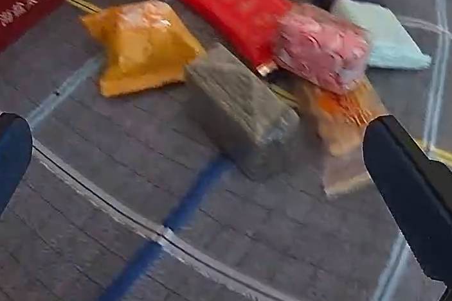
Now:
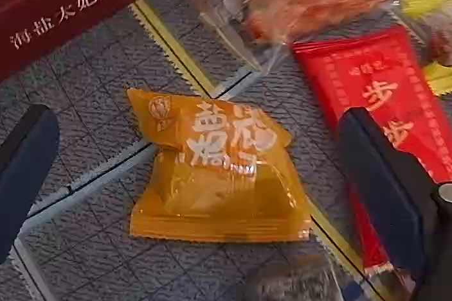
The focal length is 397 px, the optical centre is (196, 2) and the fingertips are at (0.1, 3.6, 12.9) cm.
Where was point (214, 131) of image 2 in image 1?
[134, 9]
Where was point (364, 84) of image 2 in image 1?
out of view
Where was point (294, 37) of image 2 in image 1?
out of view
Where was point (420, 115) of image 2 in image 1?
out of view
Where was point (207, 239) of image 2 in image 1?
[152, 86]
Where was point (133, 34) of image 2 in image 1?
[73, 12]
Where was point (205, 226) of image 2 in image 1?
[148, 78]
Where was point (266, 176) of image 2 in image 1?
[174, 30]
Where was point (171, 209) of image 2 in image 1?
[124, 68]
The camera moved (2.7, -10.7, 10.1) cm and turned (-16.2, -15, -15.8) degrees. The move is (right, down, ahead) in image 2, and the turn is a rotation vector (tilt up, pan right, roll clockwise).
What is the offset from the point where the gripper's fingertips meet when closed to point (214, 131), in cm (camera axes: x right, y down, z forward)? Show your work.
In image 1: (134, 9)
Lens distortion: small
Without the rotation = (134, 9) rotated by (16.2, 15, 15.8) degrees = (254, -108)
Parallax in y = -108 - 131 = -239 px
Pixels from centre = -108 - 2 = -110 px
Depth = (focal length · move down - pixels from centre · move ahead) / parallax = (397 · (-10.7) - (-110) · 10.1) / (-239) = (-4247.9 - (-1111)) / (-239) = -3136.9 / (-239) = 13.1 cm
Right of the camera = (x - centre x) · depth / focal length = (214 - 196) · 13.1 / 397 = 0.6 cm
Down from the camera = (y - centre y) · depth / focal length = (131 - 2) · 13.1 / 397 = 4.3 cm
Offset = (right, down, depth) - fingertips = (0.6, 4.3, 13.1) - (0.1, 3.6, 12.9) = (0.5, 0.7, 0.2) cm
Between the fingers? yes
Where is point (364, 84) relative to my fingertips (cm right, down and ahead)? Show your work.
In image 1: out of view, so can't triangulate
Estimated depth ≈ 16.2 cm
Right of the camera ≈ 7.4 cm
Down from the camera ≈ 3.6 cm
Offset = (right, down, depth) - fingertips = (7.4, 3.6, 16.2) - (0.1, 3.6, 12.9) = (7.3, 0.0, 3.3) cm
Between the fingers? no
